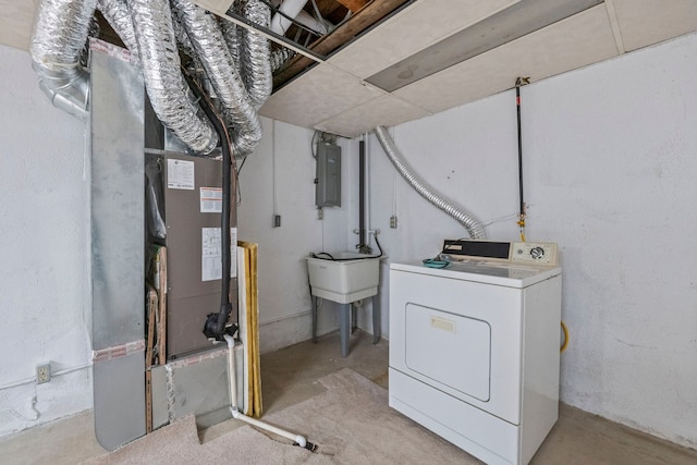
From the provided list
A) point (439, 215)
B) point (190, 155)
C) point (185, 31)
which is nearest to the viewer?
point (185, 31)

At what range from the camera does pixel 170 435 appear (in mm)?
1629

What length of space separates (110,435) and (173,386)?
0.33 m

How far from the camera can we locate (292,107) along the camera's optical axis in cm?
258

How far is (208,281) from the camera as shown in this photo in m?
1.81

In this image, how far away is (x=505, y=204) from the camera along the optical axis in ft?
7.50

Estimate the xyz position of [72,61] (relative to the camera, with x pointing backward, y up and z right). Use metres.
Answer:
(-1.49, 0.85, -1.37)

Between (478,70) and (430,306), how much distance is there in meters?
1.55

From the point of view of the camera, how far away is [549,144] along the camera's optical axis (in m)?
2.07

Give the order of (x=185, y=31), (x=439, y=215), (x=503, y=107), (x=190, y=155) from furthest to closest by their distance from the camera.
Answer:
(x=439, y=215) → (x=503, y=107) → (x=190, y=155) → (x=185, y=31)

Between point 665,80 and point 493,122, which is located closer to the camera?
point 665,80

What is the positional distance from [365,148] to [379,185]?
0.46 metres

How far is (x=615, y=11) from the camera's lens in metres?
1.41

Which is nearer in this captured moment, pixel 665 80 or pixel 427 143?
pixel 665 80

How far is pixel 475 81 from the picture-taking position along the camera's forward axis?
2.10m

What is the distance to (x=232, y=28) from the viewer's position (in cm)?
168

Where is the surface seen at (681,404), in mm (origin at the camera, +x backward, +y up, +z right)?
(-1637, -941, 1820)

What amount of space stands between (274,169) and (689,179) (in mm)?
2877

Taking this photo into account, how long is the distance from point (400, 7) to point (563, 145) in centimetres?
142

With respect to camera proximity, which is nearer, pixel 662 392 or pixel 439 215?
pixel 662 392

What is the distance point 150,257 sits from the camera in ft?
5.93

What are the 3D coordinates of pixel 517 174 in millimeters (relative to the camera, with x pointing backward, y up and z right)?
(-2219, 428, 1255)

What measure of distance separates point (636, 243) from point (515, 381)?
1171 millimetres
